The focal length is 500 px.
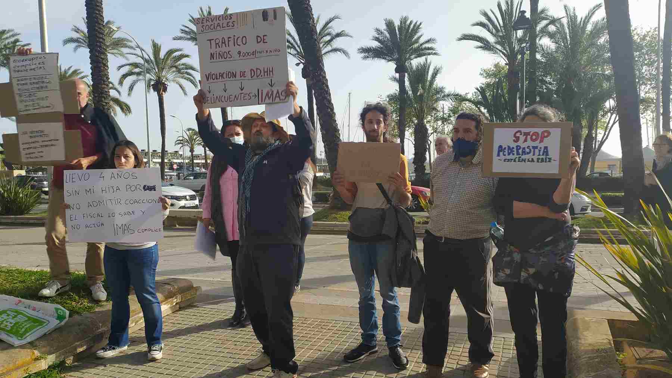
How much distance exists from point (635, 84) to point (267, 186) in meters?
10.8

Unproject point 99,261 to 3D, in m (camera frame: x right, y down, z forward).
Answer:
(-2.16, 0.66, 4.58)

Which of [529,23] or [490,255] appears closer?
[490,255]

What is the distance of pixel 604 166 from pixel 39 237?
6393cm

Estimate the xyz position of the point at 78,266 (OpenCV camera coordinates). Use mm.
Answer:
(-3912, 1186, 7625)

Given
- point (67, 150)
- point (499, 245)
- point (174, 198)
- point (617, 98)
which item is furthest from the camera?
point (174, 198)

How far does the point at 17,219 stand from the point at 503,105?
76.1 ft

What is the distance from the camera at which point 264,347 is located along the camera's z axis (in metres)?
3.57

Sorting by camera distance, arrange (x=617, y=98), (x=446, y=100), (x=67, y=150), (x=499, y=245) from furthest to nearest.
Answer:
(x=446, y=100) > (x=617, y=98) > (x=67, y=150) > (x=499, y=245)

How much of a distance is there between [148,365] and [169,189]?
13.7m

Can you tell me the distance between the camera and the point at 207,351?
3.96 metres

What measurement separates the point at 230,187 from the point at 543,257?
111 inches

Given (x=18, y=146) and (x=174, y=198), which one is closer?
(x=18, y=146)

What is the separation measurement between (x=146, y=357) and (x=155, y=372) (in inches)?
12.3

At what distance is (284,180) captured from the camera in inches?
128

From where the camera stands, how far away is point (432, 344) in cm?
338

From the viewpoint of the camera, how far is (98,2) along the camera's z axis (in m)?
12.1

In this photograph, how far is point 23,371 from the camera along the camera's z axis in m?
3.25

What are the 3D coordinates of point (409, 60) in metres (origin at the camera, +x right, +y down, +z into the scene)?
(4.43, -7.75, 30.28)

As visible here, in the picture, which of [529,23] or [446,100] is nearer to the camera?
[529,23]

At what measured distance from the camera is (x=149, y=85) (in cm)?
3694

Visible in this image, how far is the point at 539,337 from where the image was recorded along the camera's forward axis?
409cm

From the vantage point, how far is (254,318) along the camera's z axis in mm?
3473
